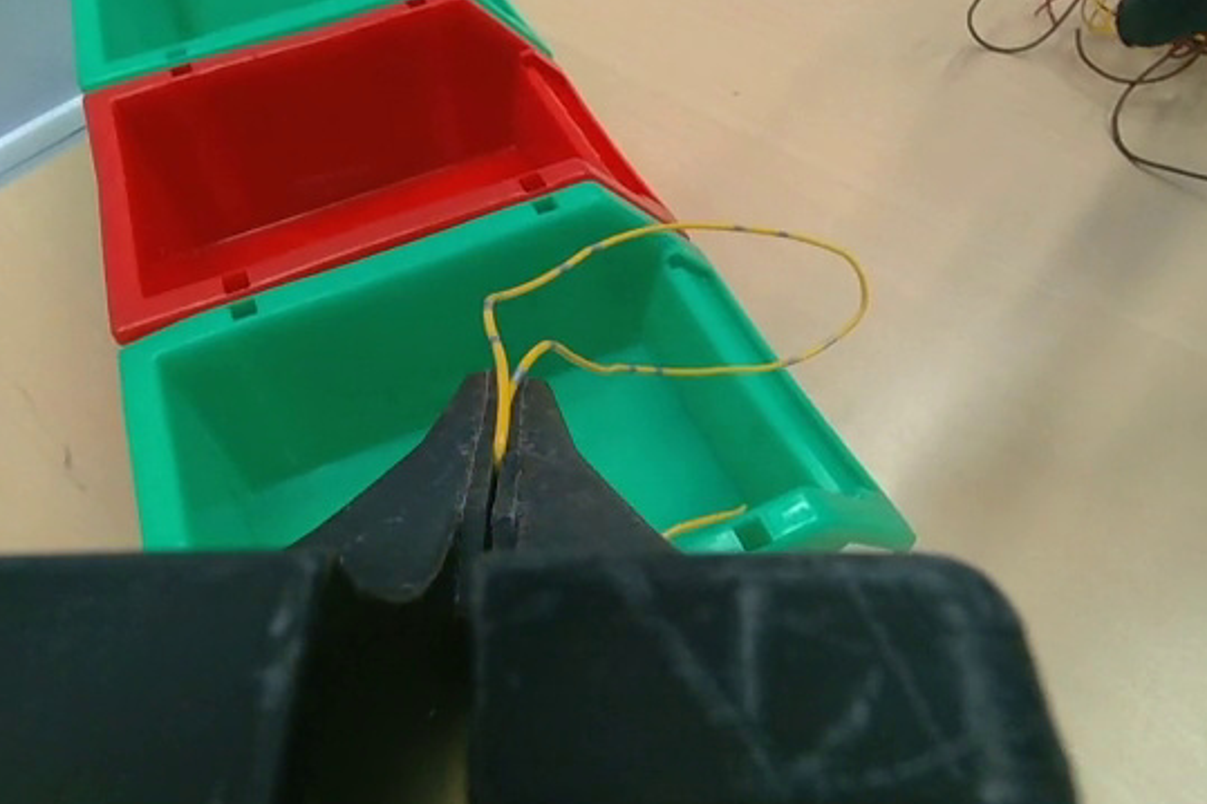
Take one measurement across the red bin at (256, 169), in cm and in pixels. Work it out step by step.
Actual size: about 18.0 cm
Opposite edges: (100, 209), (581, 99)
Size in the image = sqrt((581 - 100)^2 + (209 - 99)^2) = 493 px
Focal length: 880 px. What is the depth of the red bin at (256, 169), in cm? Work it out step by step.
Depth = focal length * actual size / size in the image = 880 * 18.0 / 493 = 32.1 cm
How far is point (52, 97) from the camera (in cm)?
43.1
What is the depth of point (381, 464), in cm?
28.2
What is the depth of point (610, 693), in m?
0.03
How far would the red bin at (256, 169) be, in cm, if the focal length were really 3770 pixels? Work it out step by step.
Depth = focal length * actual size / size in the image = 3770 * 18.0 / 493 = 137.6 cm
